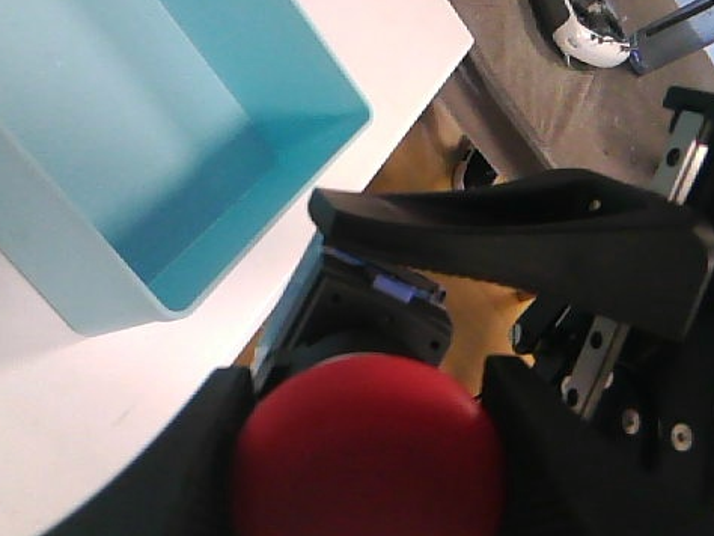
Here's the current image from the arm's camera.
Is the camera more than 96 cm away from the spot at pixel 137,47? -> No.
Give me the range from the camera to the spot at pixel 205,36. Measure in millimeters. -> Roughly 564 mm.
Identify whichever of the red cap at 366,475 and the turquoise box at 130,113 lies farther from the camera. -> The turquoise box.
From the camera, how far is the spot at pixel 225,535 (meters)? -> Roughly 0.100 m.
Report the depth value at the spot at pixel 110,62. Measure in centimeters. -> Roughly 51.9 cm.
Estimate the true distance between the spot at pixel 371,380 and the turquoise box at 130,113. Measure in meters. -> Roughly 0.465 m.
